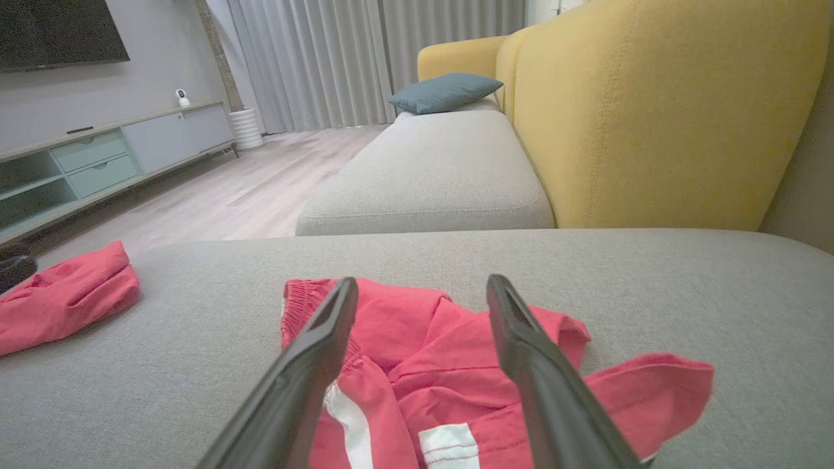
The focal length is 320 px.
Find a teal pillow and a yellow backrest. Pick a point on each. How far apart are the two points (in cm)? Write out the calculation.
Teal pillow: pixel (438, 95), depth: about 158.2 cm
Yellow backrest: pixel (659, 101), depth: about 43.4 cm
Difference across the image: about 64.0 cm
Depth difference = 158.2 - 43.4 = 114.8 cm
Total distance = sqrt(difference across the image^2 + depth difference^2) = sqrt(64.0^2 + 114.8^2) = 131.4 cm
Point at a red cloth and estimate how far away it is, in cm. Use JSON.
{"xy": [85, 288], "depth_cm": 36.5}
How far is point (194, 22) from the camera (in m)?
2.864
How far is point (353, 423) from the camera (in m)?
0.189
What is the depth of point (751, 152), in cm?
44.4
